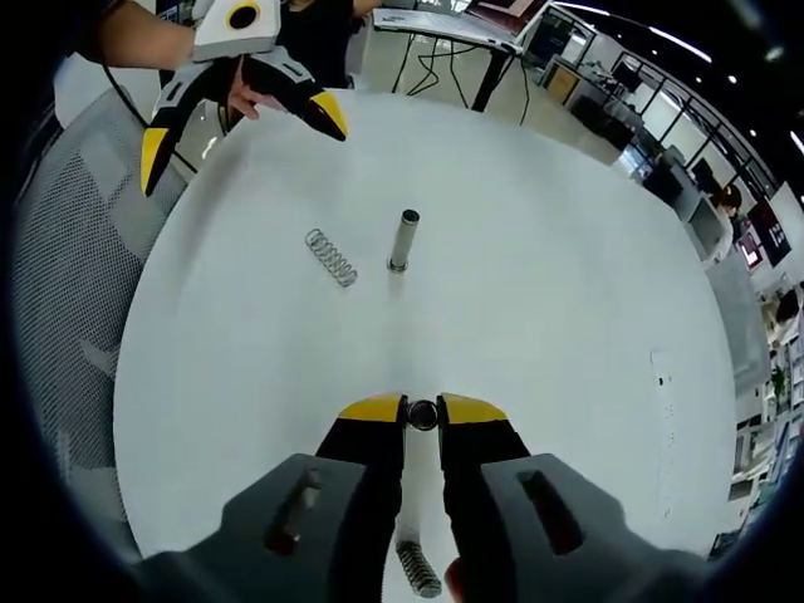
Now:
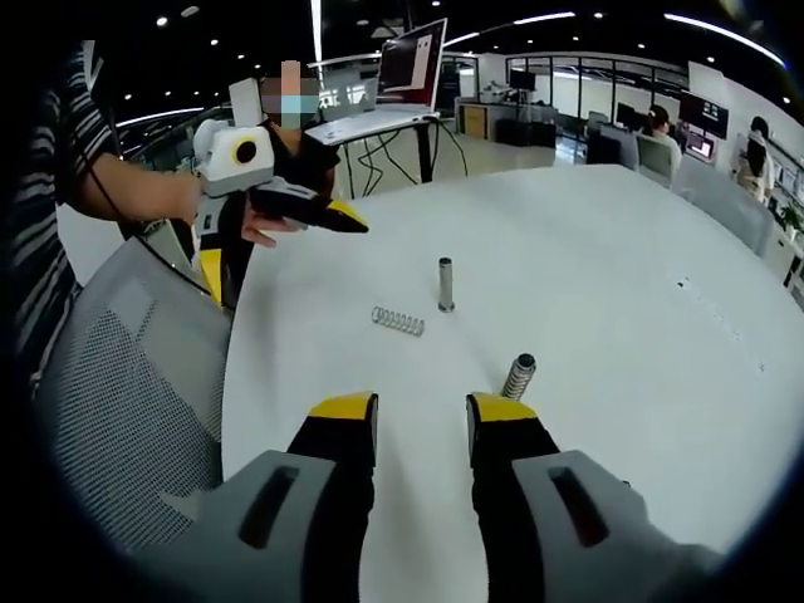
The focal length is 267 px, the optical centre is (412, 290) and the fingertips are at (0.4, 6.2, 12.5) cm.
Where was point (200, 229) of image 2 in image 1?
[163, 98]
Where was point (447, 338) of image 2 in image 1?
[376, 302]
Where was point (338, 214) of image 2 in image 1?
[318, 110]
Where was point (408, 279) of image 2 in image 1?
[372, 215]
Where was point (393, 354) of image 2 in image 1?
[309, 295]
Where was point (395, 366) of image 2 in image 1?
[305, 308]
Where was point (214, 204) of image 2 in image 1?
[192, 70]
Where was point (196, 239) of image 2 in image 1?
[155, 109]
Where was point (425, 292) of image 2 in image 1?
[385, 233]
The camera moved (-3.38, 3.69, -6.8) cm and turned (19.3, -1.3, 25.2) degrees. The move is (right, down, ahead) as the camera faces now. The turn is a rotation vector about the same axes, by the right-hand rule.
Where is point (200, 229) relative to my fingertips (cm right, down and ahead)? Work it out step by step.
In image 1: (163, 98)
Lens distortion: too large to triangulate
Depth by eye ~ 16.6 cm
Right of the camera ~ -17.7 cm
Down from the camera ~ -5.1 cm
From the fingertips = (right, down, depth) - fingertips = (-17.7, -5.1, 16.6) - (0.4, 6.2, 12.5) = (-18.1, -11.3, 4.1) cm
Between the fingers? no
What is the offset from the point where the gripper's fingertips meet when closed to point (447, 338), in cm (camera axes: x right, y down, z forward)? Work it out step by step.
In image 1: (376, 302)
Lens distortion: small
Corrected for the turn = (376, 302) rotated by (-19.3, 1.3, -25.2) degrees = (409, 409)
Parallax in y = 409 - 338 = 71 px
Pixels from centre = 409 - 290 = 119 px
Depth = (focal length * move down - pixels from centre * move ahead) / parallax = (267 * 3.69 - 119 * (-6.8)) / 71 = (985.23 - (-809.2)) / 71 = 1794.43 / 71 = 25.3 cm
Right of the camera = (x - centre x) * depth / focal length = (447 - 412) * 25.3 / 267 = 3.3 cm
Down from the camera = (y - centre y) * depth / focal length = (338 - 290) * 25.3 / 267 = 4.5 cm
From the fingertips = (right, down, depth) - fingertips = (3.3, 4.5, 25.3) - (0.4, 6.2, 12.5) = (2.9, -1.7, 12.8) cm
Between the fingers? no
